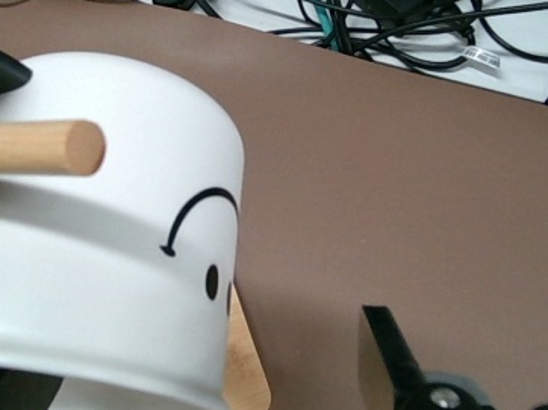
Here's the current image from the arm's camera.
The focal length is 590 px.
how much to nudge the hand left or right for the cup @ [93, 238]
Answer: That's 0.025 m left.
